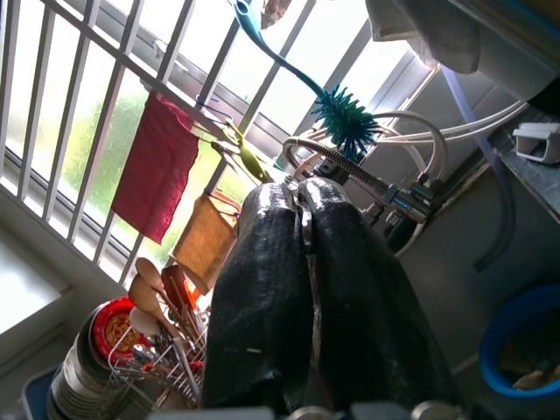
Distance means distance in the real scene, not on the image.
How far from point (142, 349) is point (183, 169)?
39.4 cm

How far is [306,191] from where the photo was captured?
0.09 metres

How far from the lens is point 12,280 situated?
1.00 metres

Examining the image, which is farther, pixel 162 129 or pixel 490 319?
pixel 162 129

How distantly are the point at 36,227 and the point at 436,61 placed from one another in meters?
1.13

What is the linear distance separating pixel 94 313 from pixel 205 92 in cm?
55.6

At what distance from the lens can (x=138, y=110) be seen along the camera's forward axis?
0.83m

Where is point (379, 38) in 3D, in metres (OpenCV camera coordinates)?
(0.121, -0.198, 0.417)

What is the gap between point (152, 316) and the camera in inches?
30.83

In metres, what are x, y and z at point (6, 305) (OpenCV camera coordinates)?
(-0.741, 0.280, 0.949)

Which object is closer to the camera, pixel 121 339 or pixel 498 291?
pixel 498 291

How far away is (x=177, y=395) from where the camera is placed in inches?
29.23

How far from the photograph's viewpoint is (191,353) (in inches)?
31.26

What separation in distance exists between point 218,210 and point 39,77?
582 millimetres

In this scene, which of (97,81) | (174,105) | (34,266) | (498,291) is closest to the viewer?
(498,291)

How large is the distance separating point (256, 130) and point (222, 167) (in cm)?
10.5

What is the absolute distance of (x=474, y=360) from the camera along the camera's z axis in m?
0.56

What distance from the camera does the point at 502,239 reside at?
48.3 centimetres

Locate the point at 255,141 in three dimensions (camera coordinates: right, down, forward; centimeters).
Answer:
(-4.8, -13.1, 73.8)

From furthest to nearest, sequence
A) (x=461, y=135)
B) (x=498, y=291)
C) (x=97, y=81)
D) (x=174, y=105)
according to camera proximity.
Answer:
(x=97, y=81) > (x=174, y=105) > (x=498, y=291) > (x=461, y=135)

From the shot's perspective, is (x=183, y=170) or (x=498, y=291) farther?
(x=183, y=170)

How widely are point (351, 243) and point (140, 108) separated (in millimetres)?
866

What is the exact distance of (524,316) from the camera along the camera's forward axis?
47.9 centimetres
